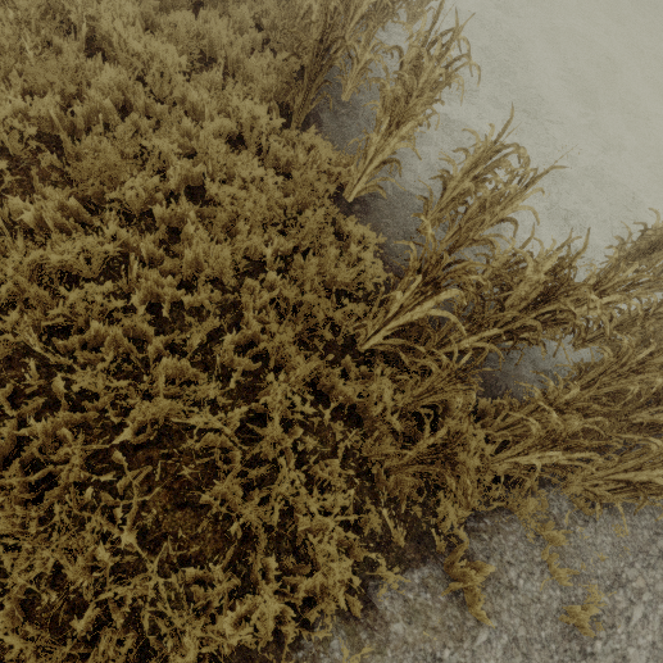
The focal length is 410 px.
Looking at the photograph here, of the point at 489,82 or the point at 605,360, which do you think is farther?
the point at 489,82

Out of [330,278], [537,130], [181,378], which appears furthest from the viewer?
[537,130]

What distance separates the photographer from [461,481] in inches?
160

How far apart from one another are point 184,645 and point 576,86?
14.7 m

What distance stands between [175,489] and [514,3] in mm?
15609

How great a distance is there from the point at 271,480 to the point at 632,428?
14.3 feet

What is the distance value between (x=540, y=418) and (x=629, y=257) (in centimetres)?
421

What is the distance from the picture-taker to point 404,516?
4.09 meters

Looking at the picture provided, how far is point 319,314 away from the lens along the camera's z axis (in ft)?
13.5

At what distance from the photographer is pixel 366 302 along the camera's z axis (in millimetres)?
5186

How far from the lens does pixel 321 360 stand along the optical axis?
169 inches

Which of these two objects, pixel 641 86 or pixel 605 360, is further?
pixel 641 86

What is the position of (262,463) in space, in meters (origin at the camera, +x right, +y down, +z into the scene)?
(-0.66, 1.26, 3.92)

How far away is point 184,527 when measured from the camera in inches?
137

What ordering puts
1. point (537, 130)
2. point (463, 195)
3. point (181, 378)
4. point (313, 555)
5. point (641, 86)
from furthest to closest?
1. point (641, 86)
2. point (537, 130)
3. point (463, 195)
4. point (181, 378)
5. point (313, 555)

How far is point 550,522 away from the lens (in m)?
3.94

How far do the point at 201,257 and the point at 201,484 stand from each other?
2198 mm

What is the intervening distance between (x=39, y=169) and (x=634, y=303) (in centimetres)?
661

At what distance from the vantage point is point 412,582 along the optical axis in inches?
142

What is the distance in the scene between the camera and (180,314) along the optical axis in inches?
167

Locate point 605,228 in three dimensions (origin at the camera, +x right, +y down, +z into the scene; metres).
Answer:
(5.81, -2.16, 8.52)

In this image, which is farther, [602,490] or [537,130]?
[537,130]

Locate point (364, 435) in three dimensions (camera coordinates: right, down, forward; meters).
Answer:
(0.37, 1.13, 4.41)
